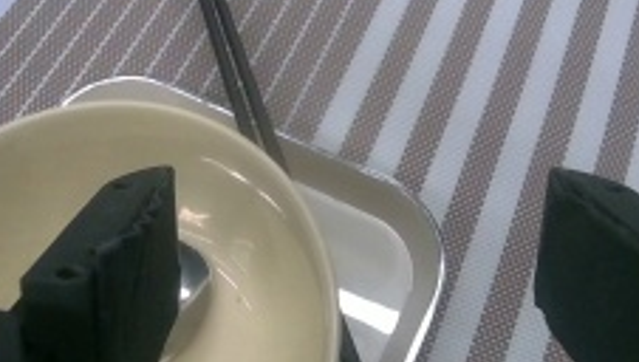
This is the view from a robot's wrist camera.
**Estimate the true distance between pixel (224, 162) and pixel (465, 91). Give it in cm.**
11.6

**Less than 40 cm between the lens and pixel (63, 29)? Write 1 for yes and 0 for no.**
1

**Tell me which of pixel (581, 318) and pixel (224, 162) is more distant from the lens.**
pixel (224, 162)

**what is distance between pixel (142, 108) and pixel (581, 318)
Give it in cm.**
12.1

**I want to know how far pixel (535, 196) is from the camera. Give it in cm.**
22.8

